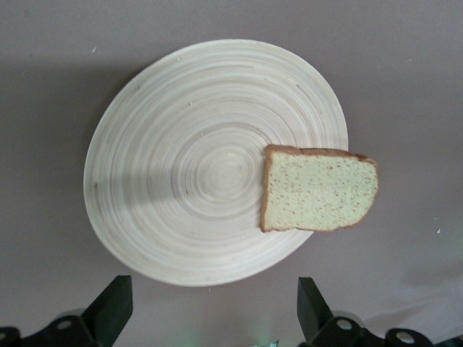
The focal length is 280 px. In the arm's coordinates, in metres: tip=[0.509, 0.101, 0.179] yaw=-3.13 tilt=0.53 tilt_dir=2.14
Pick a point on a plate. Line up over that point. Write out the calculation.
Plate: pixel (174, 170)
Where the gripper would land: (177, 158)
Gap right in the image: about -0.004 m
Gap up in the image: about -0.013 m
Image right, in the arm's axes = (cos(yaw), sin(yaw)) = (cos(-3.13), sin(-3.13)) = (-1.000, -0.012)
Image up, in the arm's axes = (-sin(yaw), cos(yaw)) = (0.012, -1.000)
Move = gap right * image right + gap up * image up = -0.004 * (-1.000, -0.012) + (-0.013) * (0.012, -1.000) = (0.004, 0.013) m
Goal = tip + move = (0.509, 0.101) + (0.004, 0.013) = (0.513, 0.114) m
Distance to move = sqrt(0.004^2 + 0.013^2) = 0.014 m
Lined up before the move (within 0.02 m)? 0.014 < 0.02, so yes
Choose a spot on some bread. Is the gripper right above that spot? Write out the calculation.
Bread: pixel (319, 189)
Where the gripper would land: (177, 158)
Gap right in the image: about 0.162 m
Gap up in the image: about -0.051 m
Image right, in the arm's axes = (cos(yaw), sin(yaw)) = (cos(-3.13), sin(-3.13)) = (-1.000, -0.012)
Image up, in the arm's axes = (-sin(yaw), cos(yaw)) = (0.012, -1.000)
Move = gap right * image right + gap up * image up = 0.162 * (-1.000, -0.012) + (-0.051) * (0.012, -1.000) = (-0.163, 0.049) m
Goal = tip + move = (0.509, 0.101) + (-0.163, 0.049) = (0.346, 0.150) m
Distance to move = sqrt((-0.163)^2 + 0.049^2) = 0.170 m
Lined up (within 0.02 m)? 0.170 >= 0.02, so no
